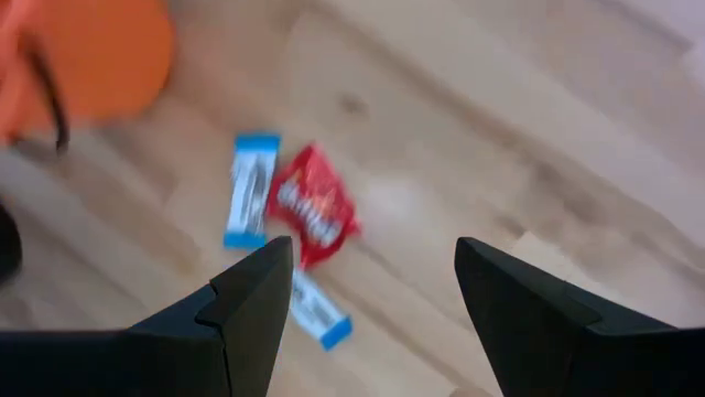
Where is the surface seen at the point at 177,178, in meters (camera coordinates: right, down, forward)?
(-0.146, -0.015, 0.301)

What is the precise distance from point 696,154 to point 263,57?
0.297m

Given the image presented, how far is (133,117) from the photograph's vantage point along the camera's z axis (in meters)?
0.299

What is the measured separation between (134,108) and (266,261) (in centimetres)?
24.8

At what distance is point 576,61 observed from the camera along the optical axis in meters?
0.227

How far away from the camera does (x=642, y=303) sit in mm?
245

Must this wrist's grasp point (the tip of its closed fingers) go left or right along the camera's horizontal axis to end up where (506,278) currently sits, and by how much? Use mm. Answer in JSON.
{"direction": "right", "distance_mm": 24}

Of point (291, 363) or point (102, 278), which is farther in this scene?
point (102, 278)

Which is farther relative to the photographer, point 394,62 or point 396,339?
point 396,339

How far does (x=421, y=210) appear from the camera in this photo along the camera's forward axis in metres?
0.265

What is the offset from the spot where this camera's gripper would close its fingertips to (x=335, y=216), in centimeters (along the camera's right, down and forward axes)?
(-2.2, -0.4, 15.3)

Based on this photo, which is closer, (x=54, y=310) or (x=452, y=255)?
(x=452, y=255)

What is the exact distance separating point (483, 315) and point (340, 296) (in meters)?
0.211

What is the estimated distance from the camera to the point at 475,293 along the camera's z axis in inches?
3.68

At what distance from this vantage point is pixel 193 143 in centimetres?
29.2

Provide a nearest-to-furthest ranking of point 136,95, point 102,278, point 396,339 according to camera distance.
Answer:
1. point 136,95
2. point 396,339
3. point 102,278

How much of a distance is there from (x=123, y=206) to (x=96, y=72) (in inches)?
5.92

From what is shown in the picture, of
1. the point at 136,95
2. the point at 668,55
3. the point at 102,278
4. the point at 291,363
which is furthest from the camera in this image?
the point at 102,278

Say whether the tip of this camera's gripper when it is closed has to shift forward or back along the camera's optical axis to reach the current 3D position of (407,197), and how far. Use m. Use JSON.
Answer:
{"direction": "forward", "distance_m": 0.156}

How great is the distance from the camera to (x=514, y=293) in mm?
76

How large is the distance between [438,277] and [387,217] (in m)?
0.060

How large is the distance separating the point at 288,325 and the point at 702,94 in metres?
0.331

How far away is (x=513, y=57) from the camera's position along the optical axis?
0.234m

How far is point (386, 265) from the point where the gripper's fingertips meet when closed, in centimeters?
17.3

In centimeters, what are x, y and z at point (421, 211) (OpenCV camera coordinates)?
(5.2, 1.1, 26.5)

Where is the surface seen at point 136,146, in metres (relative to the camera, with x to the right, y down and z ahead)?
(-0.183, -0.043, 0.304)

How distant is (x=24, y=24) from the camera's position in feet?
0.476
